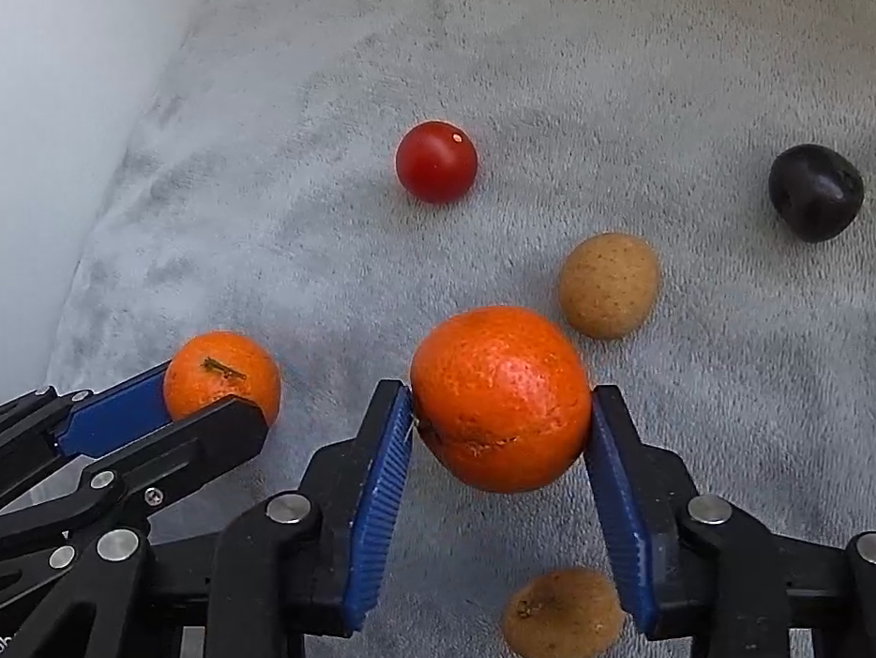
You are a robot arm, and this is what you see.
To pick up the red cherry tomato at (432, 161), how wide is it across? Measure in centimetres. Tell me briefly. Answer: For the red cherry tomato at (432, 161), the width is 2.5 cm.
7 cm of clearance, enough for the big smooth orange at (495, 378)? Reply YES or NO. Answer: YES
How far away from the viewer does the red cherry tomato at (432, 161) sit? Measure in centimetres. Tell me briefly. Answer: The camera sees the red cherry tomato at (432, 161) at a depth of 16.9 cm.
